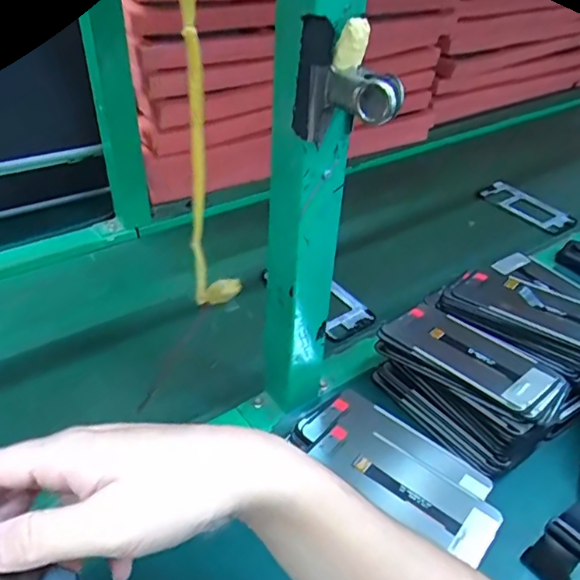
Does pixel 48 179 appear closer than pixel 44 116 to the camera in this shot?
Yes

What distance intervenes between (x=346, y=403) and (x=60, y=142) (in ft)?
2.381

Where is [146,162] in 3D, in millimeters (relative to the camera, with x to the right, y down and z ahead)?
(-200, -179, 759)

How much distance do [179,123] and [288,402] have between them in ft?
1.339

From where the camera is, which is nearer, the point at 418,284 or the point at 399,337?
the point at 399,337

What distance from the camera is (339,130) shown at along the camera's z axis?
36.5cm

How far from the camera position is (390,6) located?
108.0 centimetres

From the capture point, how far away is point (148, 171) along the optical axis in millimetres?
773

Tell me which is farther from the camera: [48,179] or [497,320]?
[48,179]

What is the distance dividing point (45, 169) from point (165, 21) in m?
0.285

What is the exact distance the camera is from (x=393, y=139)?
3.876 ft

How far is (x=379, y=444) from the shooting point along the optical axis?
0.478 meters

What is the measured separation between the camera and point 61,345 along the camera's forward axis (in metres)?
0.594

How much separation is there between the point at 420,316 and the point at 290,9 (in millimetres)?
339

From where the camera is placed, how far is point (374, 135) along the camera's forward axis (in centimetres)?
121.0

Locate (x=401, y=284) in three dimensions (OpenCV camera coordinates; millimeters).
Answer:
(228, -12, 1106)

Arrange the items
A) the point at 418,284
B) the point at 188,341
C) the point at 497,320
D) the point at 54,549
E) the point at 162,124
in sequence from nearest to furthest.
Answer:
1. the point at 54,549
2. the point at 497,320
3. the point at 188,341
4. the point at 162,124
5. the point at 418,284

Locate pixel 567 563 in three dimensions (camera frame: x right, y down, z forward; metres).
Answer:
(0.218, 0.215, 0.425)

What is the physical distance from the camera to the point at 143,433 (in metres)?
0.262

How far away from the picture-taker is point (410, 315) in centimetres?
56.7

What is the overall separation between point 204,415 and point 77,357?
0.501ft

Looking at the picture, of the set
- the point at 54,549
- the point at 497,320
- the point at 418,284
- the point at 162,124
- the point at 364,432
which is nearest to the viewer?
the point at 54,549

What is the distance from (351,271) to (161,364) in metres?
0.619
